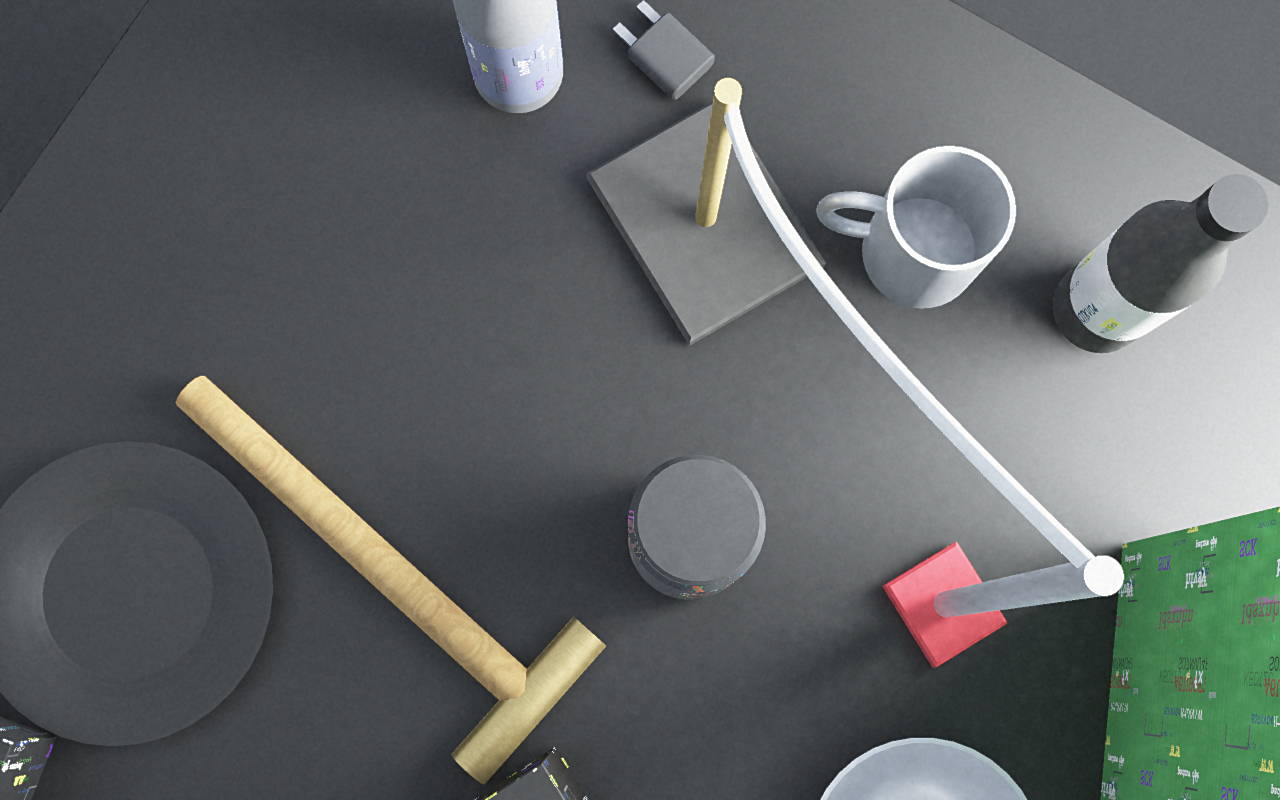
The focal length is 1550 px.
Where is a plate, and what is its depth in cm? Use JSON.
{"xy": [128, 593], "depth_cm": 96.1}
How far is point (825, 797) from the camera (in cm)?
90.0
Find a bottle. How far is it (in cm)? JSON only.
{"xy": [1155, 265], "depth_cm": 84.1}
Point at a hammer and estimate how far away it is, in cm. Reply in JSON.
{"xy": [406, 588], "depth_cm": 94.1}
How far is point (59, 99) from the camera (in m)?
1.700
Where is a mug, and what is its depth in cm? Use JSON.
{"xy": [934, 221], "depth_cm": 100.5}
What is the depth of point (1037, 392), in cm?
99.0
